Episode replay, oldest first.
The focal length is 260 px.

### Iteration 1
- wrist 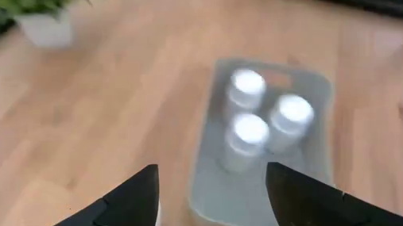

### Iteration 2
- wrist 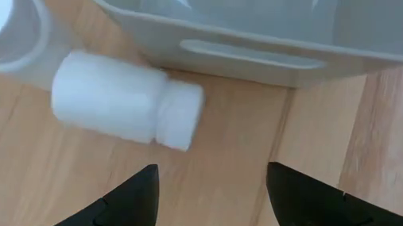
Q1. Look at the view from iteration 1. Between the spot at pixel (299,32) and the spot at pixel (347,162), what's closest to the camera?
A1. The spot at pixel (347,162).


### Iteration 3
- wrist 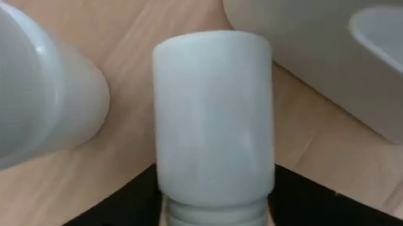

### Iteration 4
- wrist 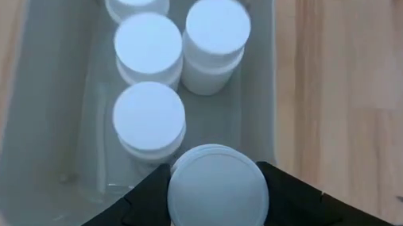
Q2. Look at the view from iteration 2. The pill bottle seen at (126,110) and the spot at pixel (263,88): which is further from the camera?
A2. The spot at pixel (263,88).

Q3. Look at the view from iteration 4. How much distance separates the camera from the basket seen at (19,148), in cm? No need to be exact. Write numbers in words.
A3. Thirteen centimetres.

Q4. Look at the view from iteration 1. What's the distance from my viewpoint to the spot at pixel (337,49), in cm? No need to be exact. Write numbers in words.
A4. Forty-nine centimetres.

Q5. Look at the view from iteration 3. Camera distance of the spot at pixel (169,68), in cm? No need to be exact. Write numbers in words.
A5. Eight centimetres.

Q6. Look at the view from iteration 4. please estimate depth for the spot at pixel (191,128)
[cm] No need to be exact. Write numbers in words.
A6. Twenty centimetres.

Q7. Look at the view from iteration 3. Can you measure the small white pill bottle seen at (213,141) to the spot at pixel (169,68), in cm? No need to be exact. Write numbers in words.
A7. Three centimetres.

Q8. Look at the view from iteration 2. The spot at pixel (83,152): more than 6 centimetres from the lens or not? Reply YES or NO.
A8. YES.

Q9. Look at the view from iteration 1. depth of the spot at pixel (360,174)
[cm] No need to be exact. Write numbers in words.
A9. Thirty-three centimetres.

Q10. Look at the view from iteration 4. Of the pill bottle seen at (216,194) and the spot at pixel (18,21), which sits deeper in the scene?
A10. The spot at pixel (18,21).

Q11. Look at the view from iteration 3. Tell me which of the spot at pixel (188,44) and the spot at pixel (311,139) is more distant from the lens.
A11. The spot at pixel (311,139).

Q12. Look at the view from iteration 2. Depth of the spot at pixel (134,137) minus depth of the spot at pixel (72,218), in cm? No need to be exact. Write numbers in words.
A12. Seven centimetres.

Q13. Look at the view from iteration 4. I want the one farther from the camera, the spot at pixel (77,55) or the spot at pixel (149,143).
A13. The spot at pixel (77,55).

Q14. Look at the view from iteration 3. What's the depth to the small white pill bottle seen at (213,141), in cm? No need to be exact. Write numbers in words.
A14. Eight centimetres.

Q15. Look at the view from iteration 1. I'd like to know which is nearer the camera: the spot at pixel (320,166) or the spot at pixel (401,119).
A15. The spot at pixel (320,166).

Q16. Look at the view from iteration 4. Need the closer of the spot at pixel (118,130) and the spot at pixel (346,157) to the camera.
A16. The spot at pixel (118,130).

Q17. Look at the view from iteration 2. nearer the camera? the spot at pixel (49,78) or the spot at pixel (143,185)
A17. The spot at pixel (143,185).

